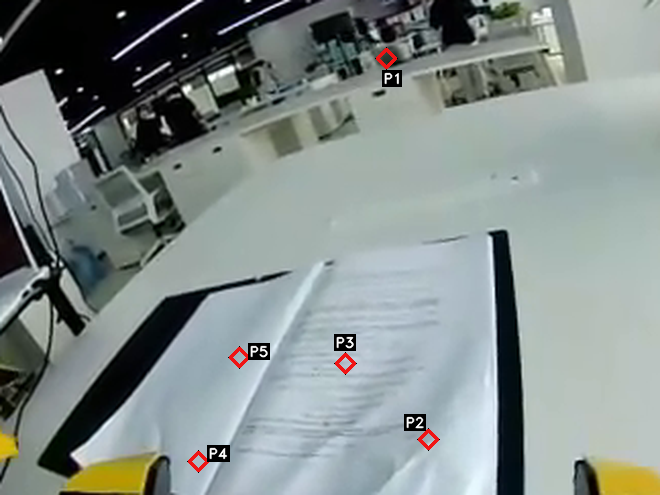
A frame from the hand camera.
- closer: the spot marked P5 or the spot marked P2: the spot marked P2
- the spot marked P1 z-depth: 3477 millimeters
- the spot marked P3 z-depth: 318 millimeters
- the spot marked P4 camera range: 281 millimeters
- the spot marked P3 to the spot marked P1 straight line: 3640 millimeters
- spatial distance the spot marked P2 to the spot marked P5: 218 millimeters
